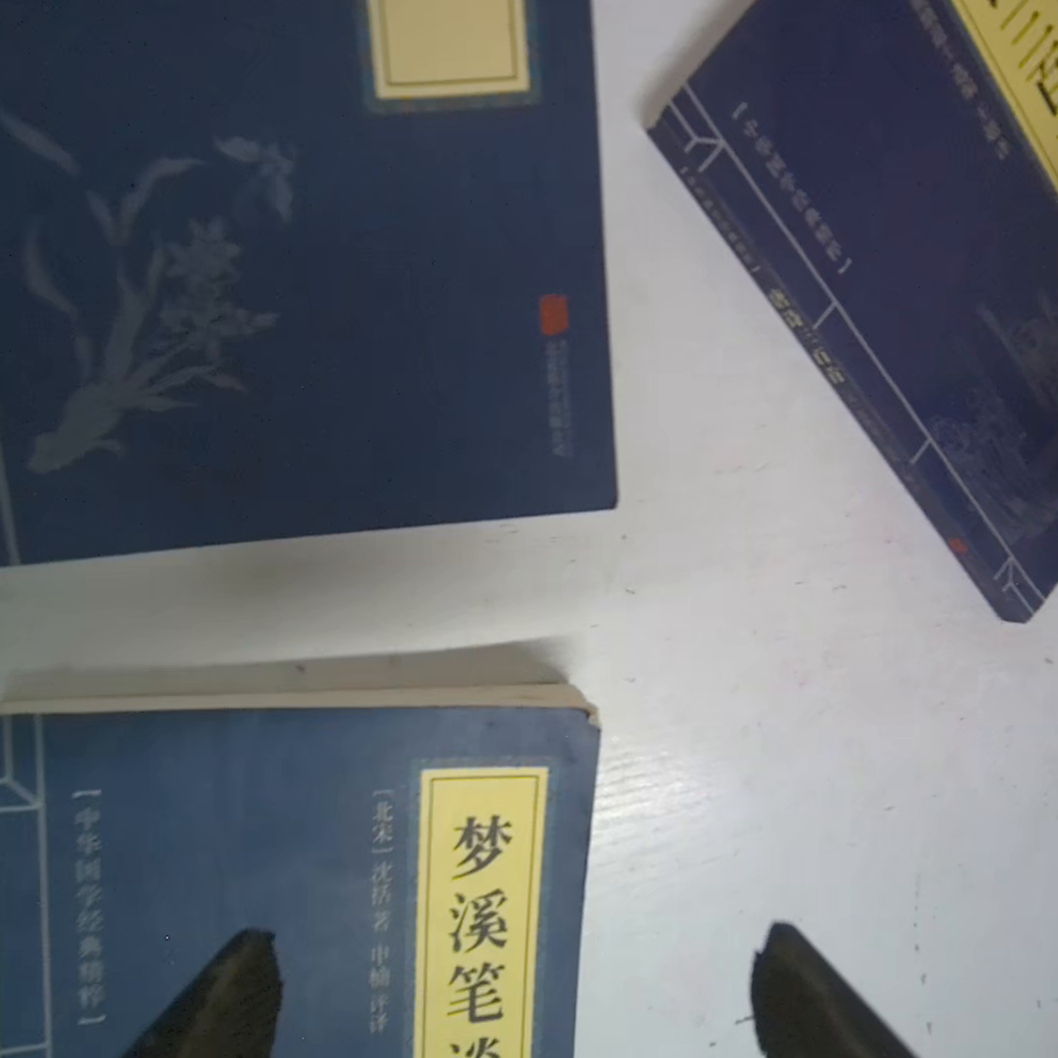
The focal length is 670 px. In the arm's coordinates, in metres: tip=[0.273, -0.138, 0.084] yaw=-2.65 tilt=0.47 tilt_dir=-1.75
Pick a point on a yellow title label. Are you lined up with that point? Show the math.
Yellow title label: pixel (482, 807)
Going straight down, the gripper lands at: (437, 777)
Error right in the image ≈ 0.011 m
Error up in the image ≈ -0.008 m
Image right, in the arm's axes = (cos(yaw), sin(yaw)) = (cos(-2.65), sin(-2.65)) = (-0.882, -0.472)
Image up, in the arm's axes = (-sin(yaw), cos(yaw)) = (0.472, -0.882)
Move = error right · image right + error up · image up = 0.011 · (-0.882, -0.472) + (-0.008) · (0.472, -0.882) = (-0.013, 0.002) m
New position = tip + move = (0.273, -0.138) + (-0.013, 0.002) = (0.260, -0.136) m
Distance to move = √((-0.013)² + 0.002²) = 0.013 m
Lined up (within 0.02 m)? 0.013 < 0.02, so yes
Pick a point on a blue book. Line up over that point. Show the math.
Blue book: pixel (362, 824)
Going straight down, the gripper lands at: (437, 777)
Error right in the image ≈ -0.018 m
Error up in the image ≈ -0.010 m
Image right, in the arm's axes = (cos(yaw), sin(yaw)) = (cos(-2.65), sin(-2.65)) = (-0.882, -0.472)
Image up, in the arm's axes = (-sin(yaw), cos(yaw)) = (0.472, -0.882)
Move = error right · image right + error up · image up = -0.018 · (-0.882, -0.472) + (-0.010) · (0.472, -0.882) = (0.011, 0.017) m
New position = tip + move = (0.273, -0.138) + (0.011, 0.017) = (0.284, -0.121) m
Distance to move = √(0.011² + 0.017²) = 0.02025 m
Lined up already (within 0.02 m)? 0.02025 ≥ 0.02, so no
